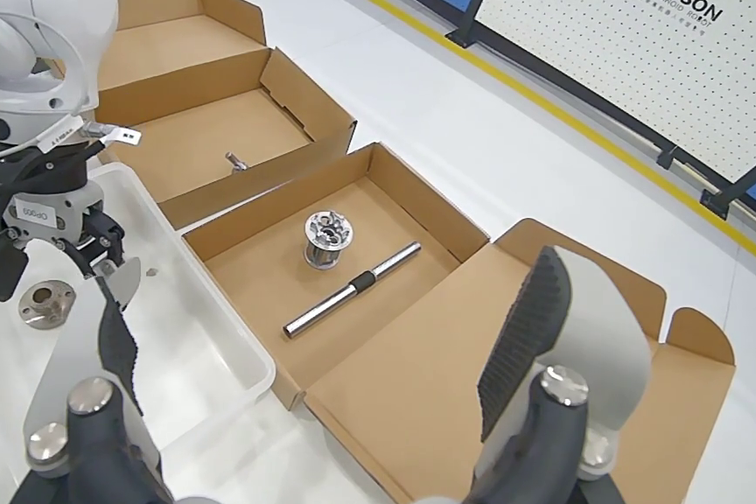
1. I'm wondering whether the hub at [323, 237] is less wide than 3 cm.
No.
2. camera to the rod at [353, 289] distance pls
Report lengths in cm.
50.1 cm or so.
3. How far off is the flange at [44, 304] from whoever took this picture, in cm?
I'd estimate 42.1 cm.
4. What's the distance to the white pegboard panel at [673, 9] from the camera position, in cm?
Its depth is about 149.9 cm.
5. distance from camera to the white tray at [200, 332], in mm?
Roughly 445 mm.
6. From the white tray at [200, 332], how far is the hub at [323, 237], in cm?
Roughly 17.4 cm.
